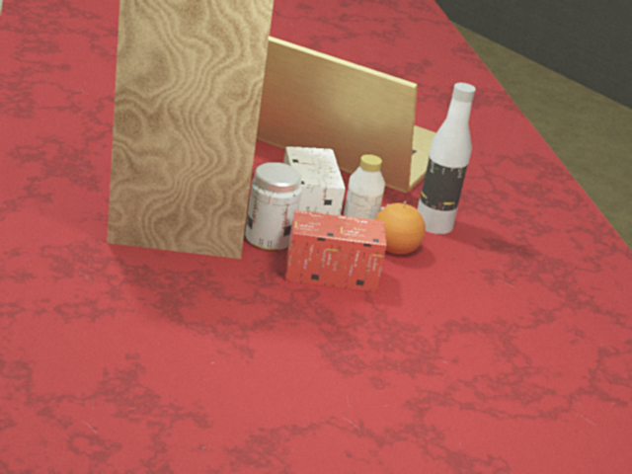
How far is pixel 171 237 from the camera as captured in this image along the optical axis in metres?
1.544

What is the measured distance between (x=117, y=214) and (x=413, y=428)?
0.516 m

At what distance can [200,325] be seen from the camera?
141.2cm

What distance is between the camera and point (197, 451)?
1.211m

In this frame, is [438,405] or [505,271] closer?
[438,405]

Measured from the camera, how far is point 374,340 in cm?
143.8

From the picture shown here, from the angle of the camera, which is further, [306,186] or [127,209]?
[306,186]

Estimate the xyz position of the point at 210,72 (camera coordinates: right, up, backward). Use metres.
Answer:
(-0.135, 0.210, -1.419)

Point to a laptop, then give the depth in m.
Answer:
(342, 113), 1.751 m

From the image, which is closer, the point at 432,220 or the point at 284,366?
the point at 284,366

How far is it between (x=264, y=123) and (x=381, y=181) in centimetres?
31.0

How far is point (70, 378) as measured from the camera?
128.6 centimetres

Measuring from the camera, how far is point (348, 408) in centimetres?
131.1

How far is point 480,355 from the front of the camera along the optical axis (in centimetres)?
144.2

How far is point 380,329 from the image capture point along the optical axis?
57.54 inches

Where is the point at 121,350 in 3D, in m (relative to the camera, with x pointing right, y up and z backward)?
(-0.235, -0.137, -1.346)

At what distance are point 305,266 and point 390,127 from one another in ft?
1.052

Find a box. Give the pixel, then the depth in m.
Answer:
(336, 251), 1.502 m

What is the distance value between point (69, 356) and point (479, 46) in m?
3.671
